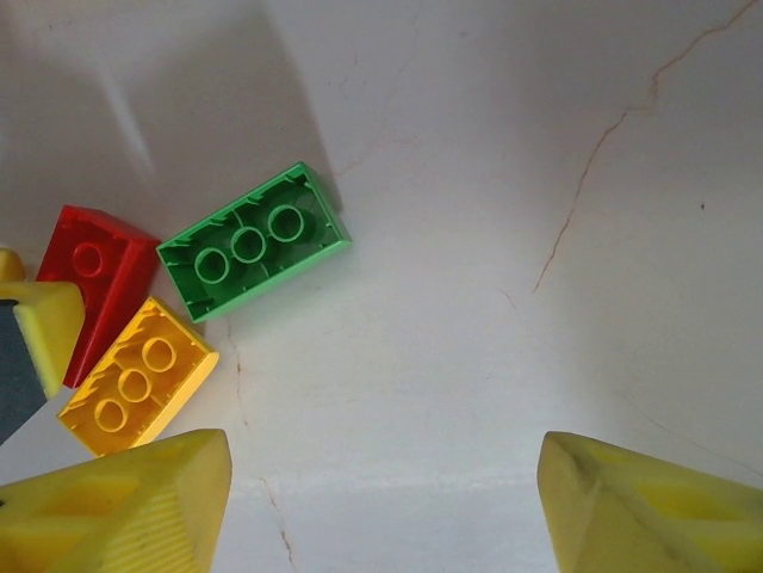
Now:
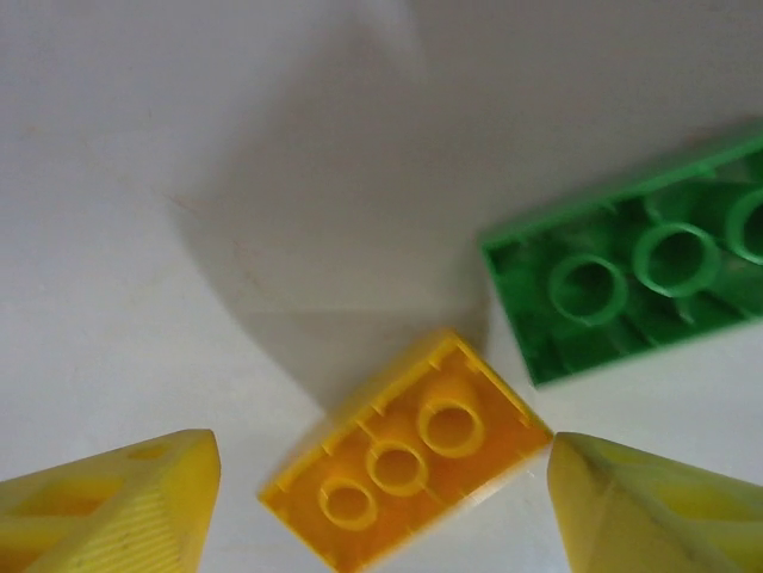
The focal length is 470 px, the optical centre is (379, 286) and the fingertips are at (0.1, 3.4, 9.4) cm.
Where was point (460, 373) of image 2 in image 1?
[160, 322]
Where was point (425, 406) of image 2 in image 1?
[144, 345]
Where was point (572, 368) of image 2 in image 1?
[209, 309]
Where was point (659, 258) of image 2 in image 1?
[243, 244]
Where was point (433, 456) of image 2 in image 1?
[152, 374]
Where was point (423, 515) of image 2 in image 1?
[151, 414]
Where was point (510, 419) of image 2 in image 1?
[186, 344]
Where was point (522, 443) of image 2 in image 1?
[194, 357]
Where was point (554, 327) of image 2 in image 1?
[203, 289]
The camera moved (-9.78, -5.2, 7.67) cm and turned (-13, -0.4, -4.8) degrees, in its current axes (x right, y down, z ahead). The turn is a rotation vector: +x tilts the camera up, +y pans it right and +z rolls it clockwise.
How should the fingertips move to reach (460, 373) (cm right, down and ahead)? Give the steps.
Same point in image 1: (160, 322)
Lens distortion: small
With the camera's turn undone = (160, 322) rotated by (13, 0.4, 4.8) degrees = (163, 196)
Disparity in x = 163 - 460 = -297 px
Pixels from centre = 163 - 379 = -216 px
Depth = (focal length * move right - pixels from centre * move ahead) / disparity = (470 * (-9.78) - (-216) * 7.67) / (-297) = (-4596.6 - (-1656.72)) / (-297) = -2939.88 / (-297) = 9.9 cm
Right of the camera = (x - centre x) * depth / focal length = (460 - 379) * 9.9 / 470 = 1.7 cm
Down from the camera = (y - centre y) * depth / focal length = (373 - 286) * 9.9 / 470 = 1.8 cm
Offset = (right, down, depth) - fingertips = (1.7, 1.8, 9.9) - (0.1, 3.4, 9.4) = (1.6, -1.6, 0.5) cm
Between the fingers? maybe
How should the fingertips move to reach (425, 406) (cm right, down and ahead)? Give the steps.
Same point in image 1: (144, 345)
Lens distortion: small
With the camera's turn undone = (144, 345) rotated by (13, 0.4, 4.8) degrees = (148, 218)
Disparity in x = 148 - 425 = -277 px
Pixels from centre = 148 - 379 = -231 px
Depth = (focal length * move right - pixels from centre * move ahead) / disparity = (470 * (-9.78) - (-231) * 7.67) / (-277) = (-4596.6 - (-1771.77)) / (-277) = -2824.83 / (-277) = 10.2 cm
Right of the camera = (x - centre x) * depth / focal length = (425 - 379) * 10.2 / 470 = 1.0 cm
Down from the camera = (y - centre y) * depth / focal length = (406 - 286) * 10.2 / 470 = 2.6 cm
Offset = (right, down, depth) - fingertips = (1.0, 2.6, 10.2) - (0.1, 3.4, 9.4) = (0.9, -0.8, 0.8) cm
Between the fingers? maybe
